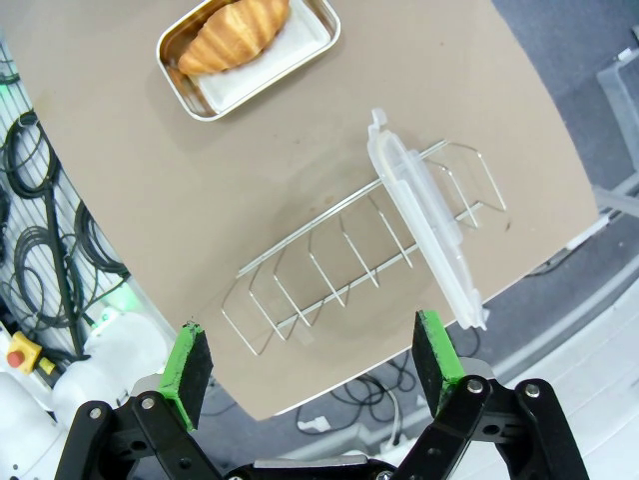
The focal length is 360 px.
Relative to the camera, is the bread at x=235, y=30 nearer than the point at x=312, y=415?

Yes.

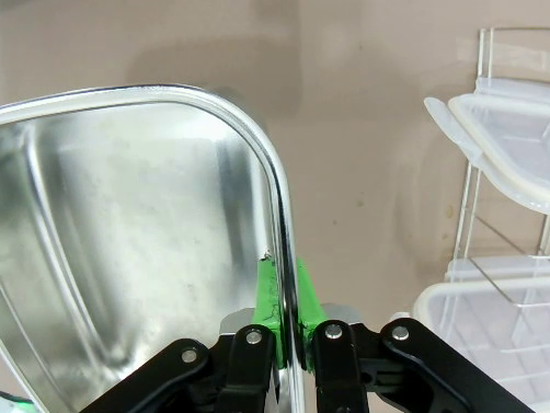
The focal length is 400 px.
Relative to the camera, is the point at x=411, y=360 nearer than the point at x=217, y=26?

Yes.

